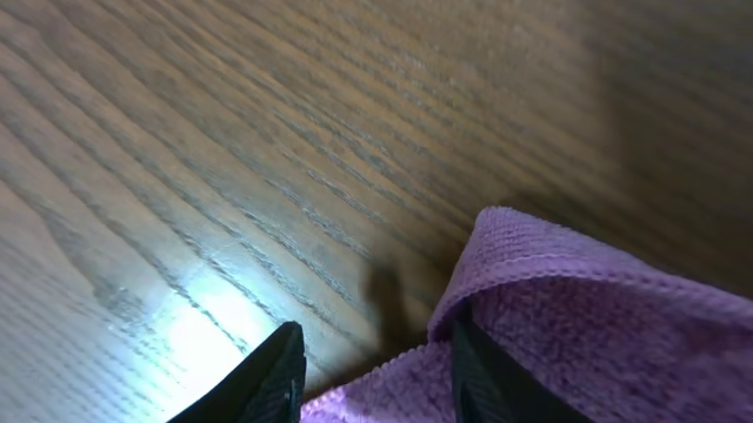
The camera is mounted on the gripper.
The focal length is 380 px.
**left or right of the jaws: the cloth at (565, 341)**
I'm going with right.

